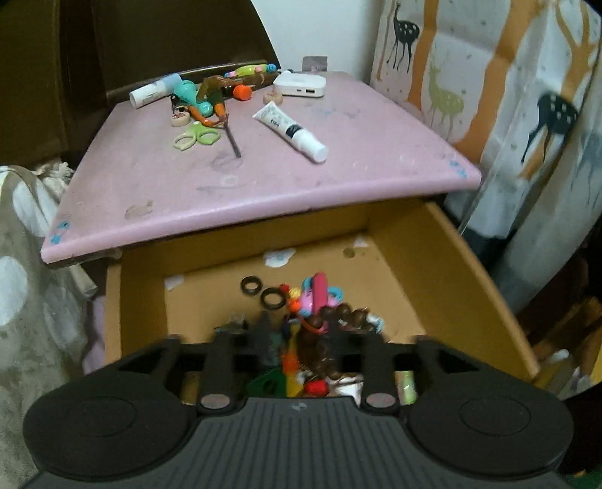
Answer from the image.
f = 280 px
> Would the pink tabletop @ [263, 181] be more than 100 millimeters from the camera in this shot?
Yes.
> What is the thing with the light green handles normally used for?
It looks like a pair of scissors, which is normally used for cutting things such as paper or thread.
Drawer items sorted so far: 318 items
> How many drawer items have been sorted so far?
So far, 318 items have been sorted.
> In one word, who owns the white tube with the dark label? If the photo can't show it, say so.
Unknown
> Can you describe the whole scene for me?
A pink-topped table stands with its drawer pulled open, and the drawer holds a pile of small colourful items and a couple of black rings. On top are a white tube, scissors and other small things. A curtain with trees and deer hangs on the right, a spotted grey cloth is on the left, and a black gripper shows at the bottom.
